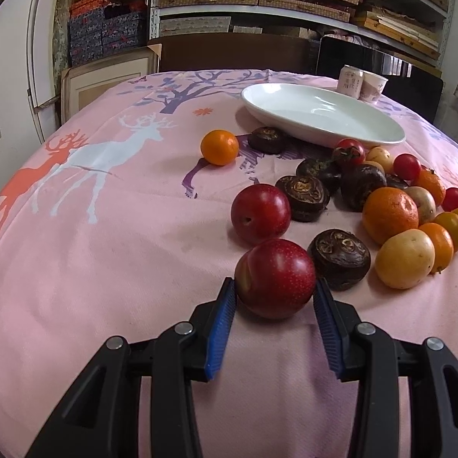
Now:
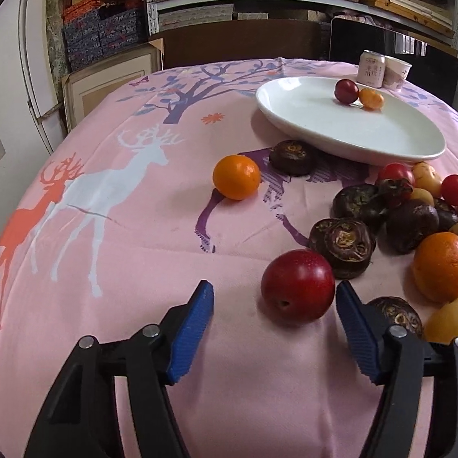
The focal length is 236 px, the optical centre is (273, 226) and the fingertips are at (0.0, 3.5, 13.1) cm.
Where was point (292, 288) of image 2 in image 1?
[254, 207]
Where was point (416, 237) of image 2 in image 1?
[365, 193]
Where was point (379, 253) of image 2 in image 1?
[334, 208]
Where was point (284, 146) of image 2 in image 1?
[260, 130]
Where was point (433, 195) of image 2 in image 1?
[385, 169]
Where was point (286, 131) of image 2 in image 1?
[263, 121]
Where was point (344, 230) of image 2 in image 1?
[302, 182]
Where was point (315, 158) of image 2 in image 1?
[285, 141]
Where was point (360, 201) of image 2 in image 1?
[318, 168]
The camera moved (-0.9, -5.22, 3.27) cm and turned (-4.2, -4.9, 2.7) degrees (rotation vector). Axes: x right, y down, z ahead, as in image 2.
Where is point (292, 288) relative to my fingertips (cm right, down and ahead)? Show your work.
Match in image 1: (254, 207)
Lens distortion: small
Corrected for the turn = (254, 207) rotated by (4.2, 4.9, -2.7) degrees = (273, 190)
Disparity in y = 190 - 288 = -98 px
Pixels from centre = 190 - 226 = -36 px
Depth = (focal length * move down - pixels from centre * move ahead) / disparity = (236 * (-5.22) - (-36) * 3.27) / (-98) = (-1231.92 - (-117.72)) / (-98) = -1114.2 / (-98) = 11.4 cm
Right of the camera = (x - centre x) * depth / focal length = (292 - 273) * 11.4 / 236 = 0.9 cm
Down from the camera = (y - centre y) * depth / focal length = (288 - 226) * 11.4 / 236 = 3.0 cm
From the fingertips = (right, down, depth) - fingertips = (0.9, 3.0, 11.4) - (0.0, 3.5, 13.1) = (0.9, -0.5, -1.7) cm
Between the fingers? yes
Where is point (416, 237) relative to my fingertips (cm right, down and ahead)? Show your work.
Match in image 1: (365, 193)
Lens distortion: noticeable, but triangulation still works here
Corrected for the turn = (365, 193) rotated by (4.2, 4.9, -2.7) degrees = (388, 168)
Disparity in y = 168 - 237 = -69 px
Pixels from centre = 168 - 226 = -58 px
Depth = (focal length * move down - pixels from centre * move ahead) / disparity = (236 * (-5.22) - (-58) * 3.27) / (-69) = (-1231.92 - (-189.66)) / (-69) = -1042.26 / (-69) = 15.1 cm
Right of the camera: about 10.5 cm
Down from the camera: about 0.8 cm
From the fingertips = (right, down, depth) - fingertips = (10.5, 0.8, 15.1) - (0.0, 3.5, 13.1) = (10.5, -2.7, 2.0) cm
Between the fingers? no
